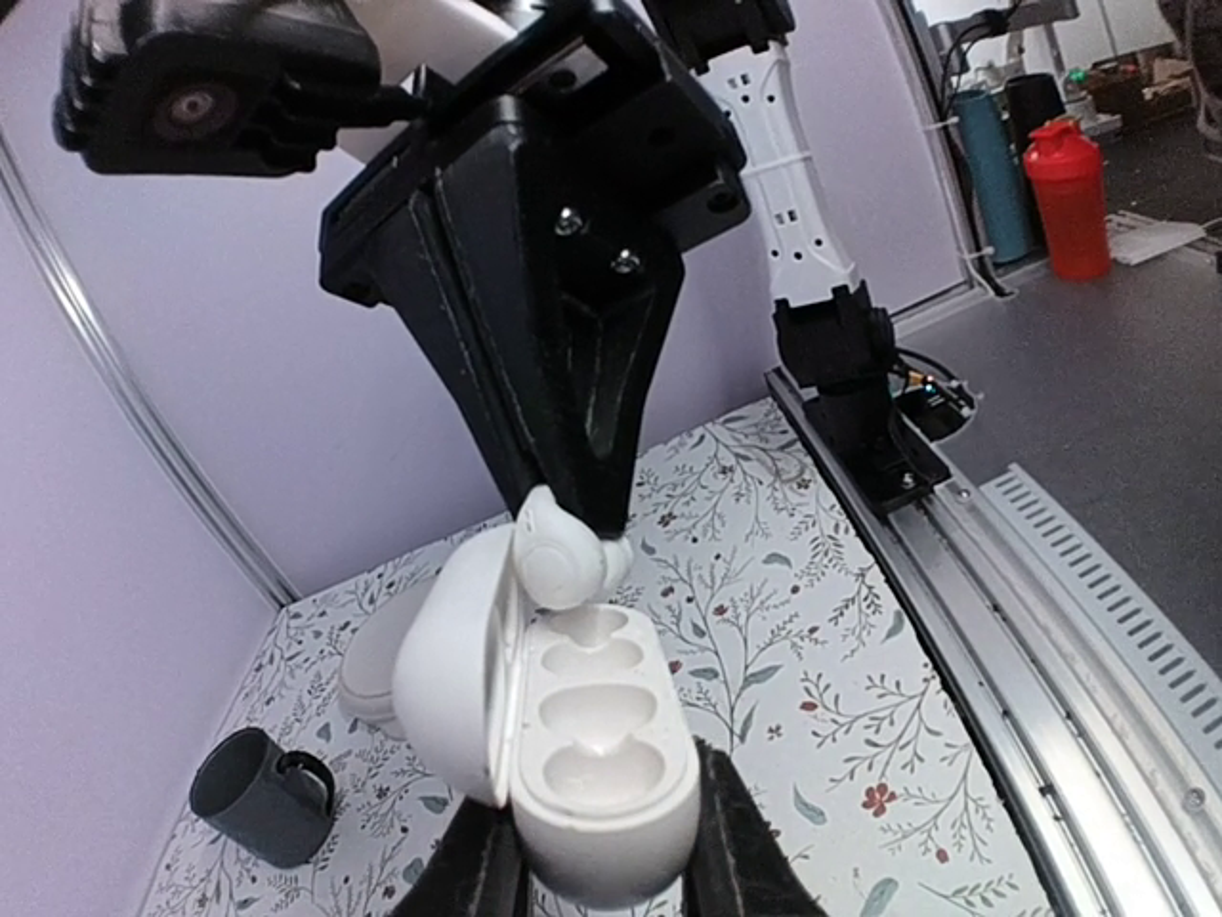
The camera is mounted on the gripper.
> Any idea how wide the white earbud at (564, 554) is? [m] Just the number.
0.019
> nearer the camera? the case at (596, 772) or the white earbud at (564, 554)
case
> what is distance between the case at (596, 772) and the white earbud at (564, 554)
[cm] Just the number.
4.4
